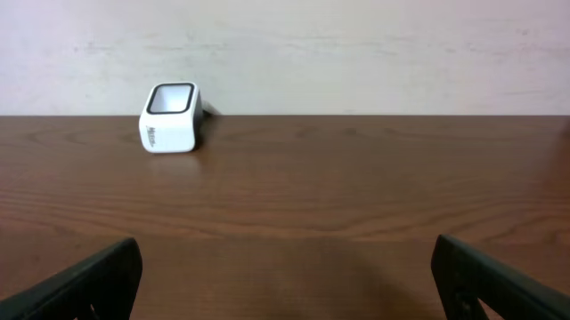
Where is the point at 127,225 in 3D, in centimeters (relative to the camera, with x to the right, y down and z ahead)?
(-18.3, 7.9, 33.9)

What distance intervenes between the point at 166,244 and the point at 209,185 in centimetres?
11.0

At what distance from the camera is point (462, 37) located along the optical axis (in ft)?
1.697

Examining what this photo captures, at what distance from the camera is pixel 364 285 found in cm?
26.5

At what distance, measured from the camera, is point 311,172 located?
1.392 ft

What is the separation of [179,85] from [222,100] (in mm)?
104

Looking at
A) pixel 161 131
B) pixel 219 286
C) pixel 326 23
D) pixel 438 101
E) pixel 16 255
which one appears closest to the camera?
pixel 219 286

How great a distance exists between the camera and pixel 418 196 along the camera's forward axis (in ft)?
1.224

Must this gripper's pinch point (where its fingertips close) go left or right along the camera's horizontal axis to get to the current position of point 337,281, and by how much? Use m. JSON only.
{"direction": "right", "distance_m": 0.051}

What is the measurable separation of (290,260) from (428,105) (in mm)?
461

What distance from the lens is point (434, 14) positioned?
50.0 cm

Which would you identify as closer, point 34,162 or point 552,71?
point 34,162

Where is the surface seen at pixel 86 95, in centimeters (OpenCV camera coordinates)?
(-41.6, -13.5, 60.9)

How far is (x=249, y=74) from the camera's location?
0.568 m

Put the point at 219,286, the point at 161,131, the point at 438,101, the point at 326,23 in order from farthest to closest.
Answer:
the point at 438,101 > the point at 326,23 > the point at 161,131 > the point at 219,286

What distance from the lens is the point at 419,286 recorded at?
264mm

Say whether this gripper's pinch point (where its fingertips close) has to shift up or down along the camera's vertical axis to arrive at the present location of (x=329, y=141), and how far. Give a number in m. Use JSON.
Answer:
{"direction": "up", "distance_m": 0.065}

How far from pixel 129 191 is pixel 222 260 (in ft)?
0.622

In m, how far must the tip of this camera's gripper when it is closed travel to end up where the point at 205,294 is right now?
0.201

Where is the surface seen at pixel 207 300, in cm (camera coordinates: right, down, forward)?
(-6.7, 12.7, 25.6)

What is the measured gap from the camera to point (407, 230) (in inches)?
12.72

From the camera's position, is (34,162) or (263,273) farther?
(34,162)

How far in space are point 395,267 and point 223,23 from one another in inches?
18.95

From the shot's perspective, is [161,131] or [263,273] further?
[161,131]

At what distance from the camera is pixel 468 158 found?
0.450 metres

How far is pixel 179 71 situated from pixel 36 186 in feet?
1.007

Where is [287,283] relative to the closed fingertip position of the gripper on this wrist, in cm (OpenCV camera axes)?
(0.5, 8.2, 17.5)
